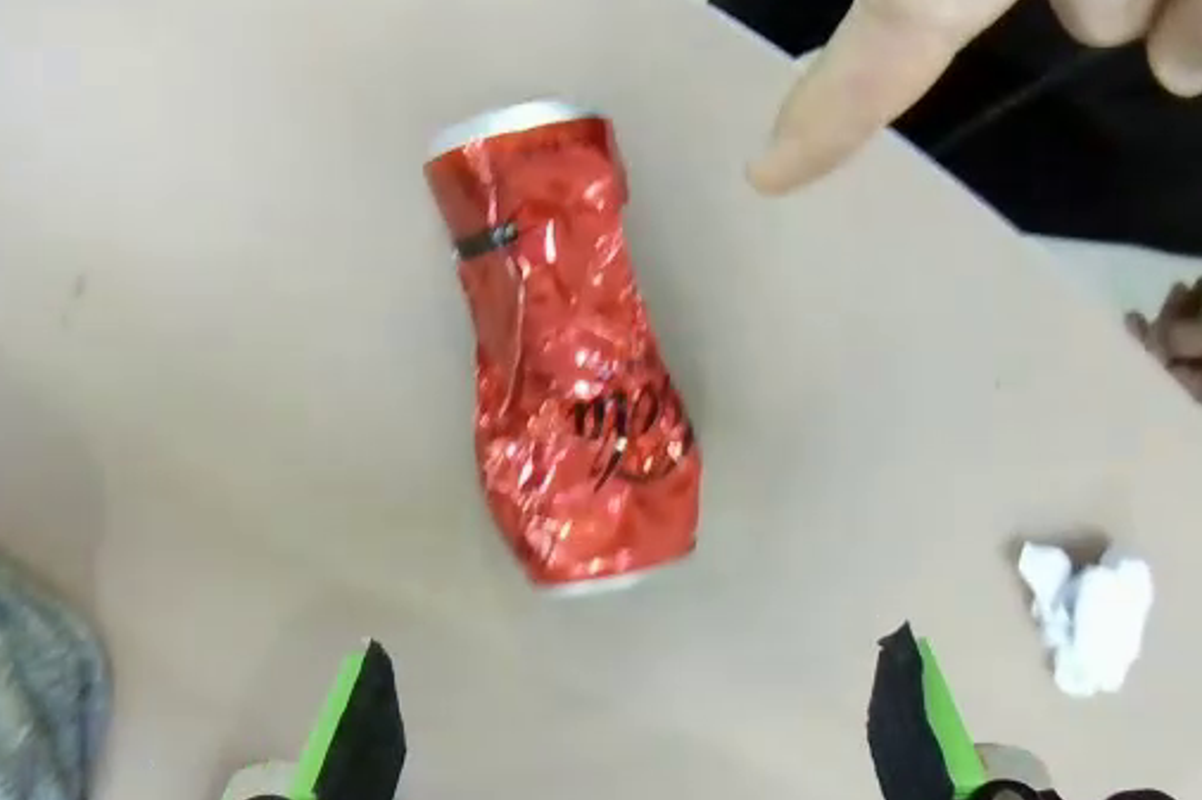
the crushed red can max extent (centimetres)	12
the crushed red can span across (centimetres)	5
